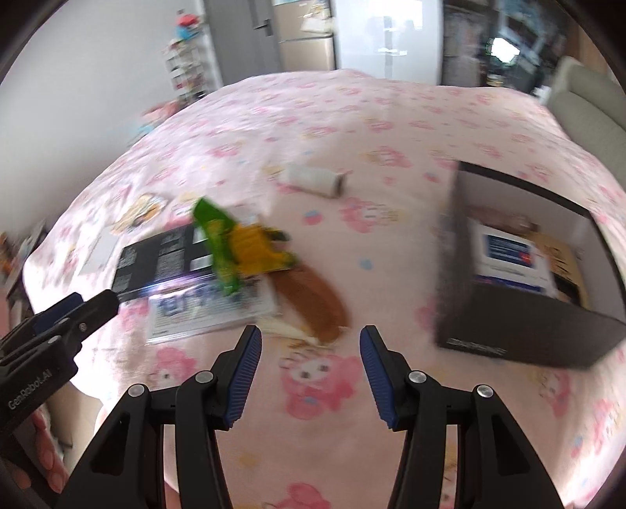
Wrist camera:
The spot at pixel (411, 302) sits 25.3 centimetres from the camera.
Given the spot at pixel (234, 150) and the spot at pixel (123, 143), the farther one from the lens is the spot at pixel (123, 143).
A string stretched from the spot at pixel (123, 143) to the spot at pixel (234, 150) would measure 201.5 centimetres.
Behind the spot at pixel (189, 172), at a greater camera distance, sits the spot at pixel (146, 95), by 100.1 centimetres.
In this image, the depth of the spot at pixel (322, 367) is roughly 22.0 centimetres.
